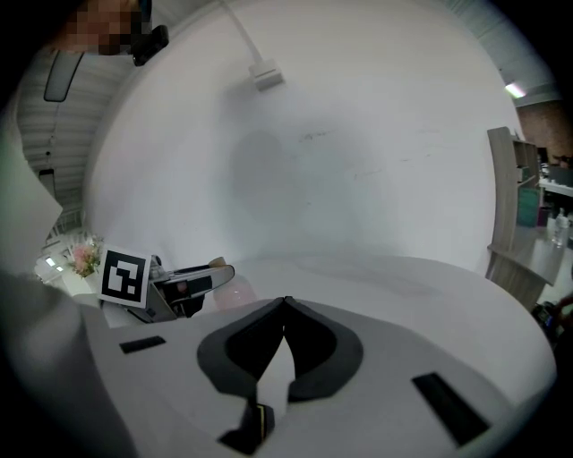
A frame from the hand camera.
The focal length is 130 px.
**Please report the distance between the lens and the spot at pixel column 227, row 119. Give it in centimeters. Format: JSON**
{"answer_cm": 34.8}

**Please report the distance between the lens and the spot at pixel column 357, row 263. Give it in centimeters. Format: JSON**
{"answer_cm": 26.7}

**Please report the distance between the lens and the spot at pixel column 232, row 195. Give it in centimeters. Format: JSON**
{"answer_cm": 41.9}

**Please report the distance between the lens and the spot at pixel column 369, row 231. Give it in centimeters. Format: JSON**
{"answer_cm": 38.4}

